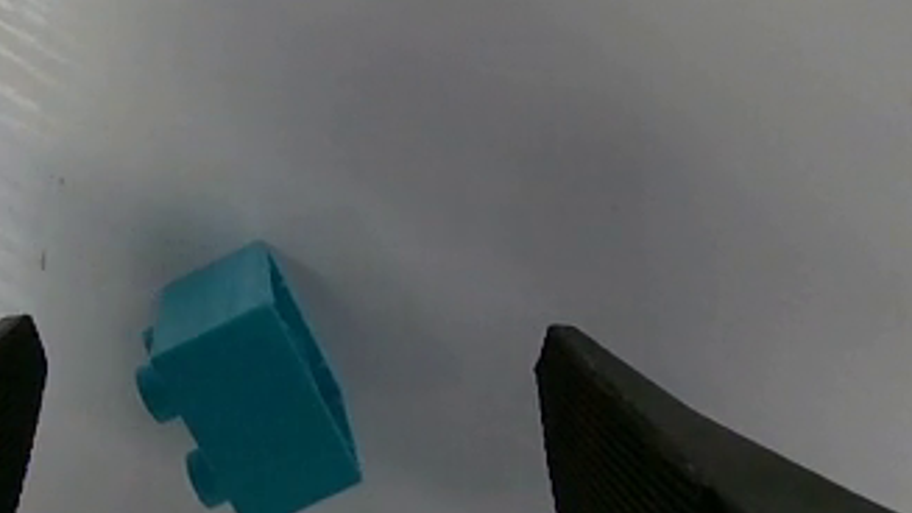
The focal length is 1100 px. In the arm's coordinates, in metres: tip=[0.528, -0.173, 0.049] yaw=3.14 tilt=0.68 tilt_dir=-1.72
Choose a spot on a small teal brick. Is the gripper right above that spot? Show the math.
Small teal brick: pixel (252, 386)
Spot straight below the gripper: (282, 330)
Offset right in the picture ≈ -0.005 m
Offset up in the picture ≈ -0.008 m
Picture right, in the arm's axes = (cos(yaw), sin(yaw)) = (cos(3.14), sin(3.14)) = (-1.000, 0.002)
Picture up, in the arm's axes = (-sin(yaw), cos(yaw)) = (-0.002, -1.000)
Move = offset right × picture right + offset up × picture up = -0.005 × (-1.000, 0.002) + (-0.008) × (-0.002, -1.000) = (0.005, 0.008) m
Goal = tip + move = (0.528, -0.173) + (0.005, 0.008) = (0.533, -0.165) m
Distance to move = √(0.005² + 0.008²) = 0.009 m
Lined up (within 0.02 m)? 0.009 < 0.02, so yes
